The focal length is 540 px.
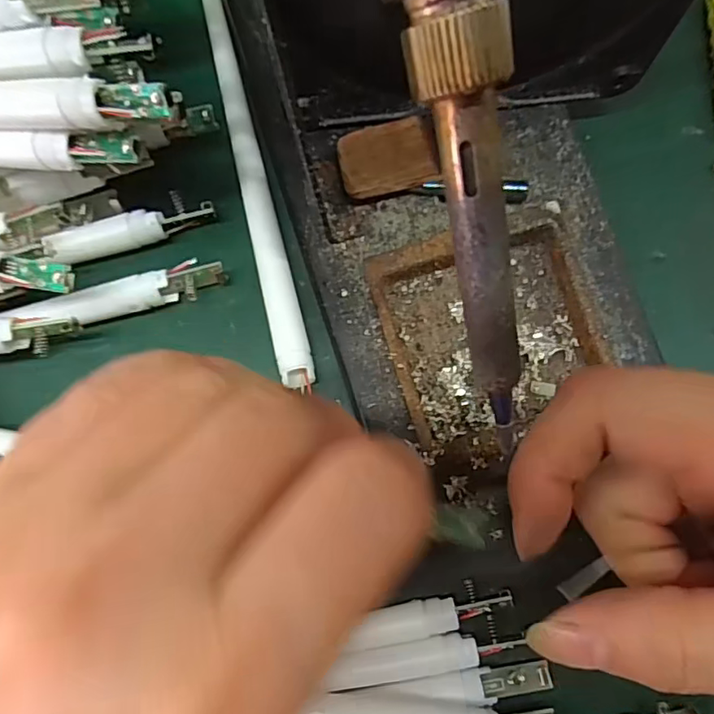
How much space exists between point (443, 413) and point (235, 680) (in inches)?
4.89

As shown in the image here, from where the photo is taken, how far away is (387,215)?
190 millimetres

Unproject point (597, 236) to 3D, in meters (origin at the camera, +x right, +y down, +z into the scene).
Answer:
(0.081, -0.039, 0.185)

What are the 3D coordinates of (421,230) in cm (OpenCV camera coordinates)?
(2.2, -4.1, 18.8)

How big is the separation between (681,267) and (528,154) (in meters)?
0.07

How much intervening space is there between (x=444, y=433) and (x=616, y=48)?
132 millimetres

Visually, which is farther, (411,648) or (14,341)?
(14,341)

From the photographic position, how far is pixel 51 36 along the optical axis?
0.16 metres

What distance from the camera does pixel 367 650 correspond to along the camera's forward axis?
157 millimetres

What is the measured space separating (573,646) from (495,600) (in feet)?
0.19

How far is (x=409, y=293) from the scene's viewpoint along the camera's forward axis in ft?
0.63

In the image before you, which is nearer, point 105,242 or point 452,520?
point 452,520

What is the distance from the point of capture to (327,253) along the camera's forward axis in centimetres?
18.8

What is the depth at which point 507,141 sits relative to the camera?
194 mm

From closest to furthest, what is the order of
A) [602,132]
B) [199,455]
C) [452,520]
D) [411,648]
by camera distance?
[199,455], [452,520], [411,648], [602,132]

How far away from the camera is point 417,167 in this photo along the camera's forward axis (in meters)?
0.18

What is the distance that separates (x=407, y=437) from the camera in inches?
6.73

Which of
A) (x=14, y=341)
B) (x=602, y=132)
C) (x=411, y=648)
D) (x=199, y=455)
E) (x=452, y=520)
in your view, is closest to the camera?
(x=199, y=455)

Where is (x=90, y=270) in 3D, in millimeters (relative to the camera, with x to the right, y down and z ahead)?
(-91, -28, 194)

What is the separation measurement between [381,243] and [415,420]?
6.1 centimetres

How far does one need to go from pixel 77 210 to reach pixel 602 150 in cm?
18.7

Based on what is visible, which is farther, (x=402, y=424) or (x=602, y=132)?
(x=602, y=132)

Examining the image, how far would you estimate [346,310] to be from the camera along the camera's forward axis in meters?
0.18
